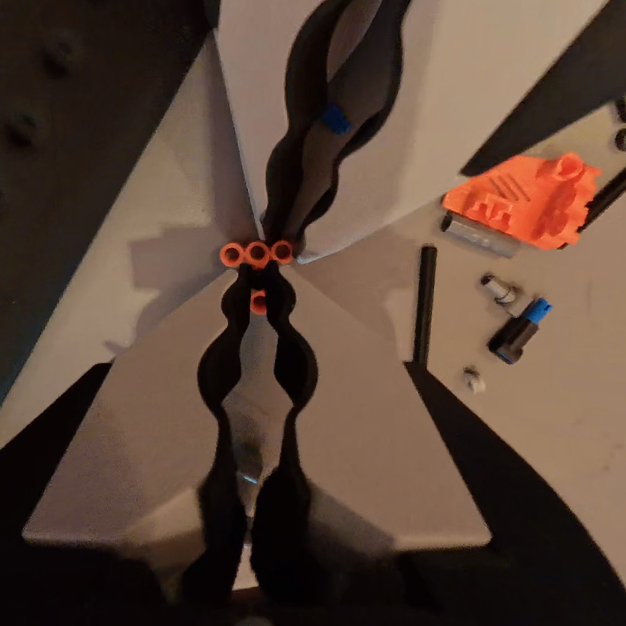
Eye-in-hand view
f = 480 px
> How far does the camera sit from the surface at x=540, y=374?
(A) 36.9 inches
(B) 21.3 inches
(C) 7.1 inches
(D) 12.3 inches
(C)
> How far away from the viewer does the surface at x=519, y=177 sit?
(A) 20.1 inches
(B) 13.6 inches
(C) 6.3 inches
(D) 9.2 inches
(C)
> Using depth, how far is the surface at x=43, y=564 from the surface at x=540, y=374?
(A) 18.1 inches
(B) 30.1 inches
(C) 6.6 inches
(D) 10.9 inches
(C)
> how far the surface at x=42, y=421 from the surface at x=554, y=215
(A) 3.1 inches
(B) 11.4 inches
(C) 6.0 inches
(C)
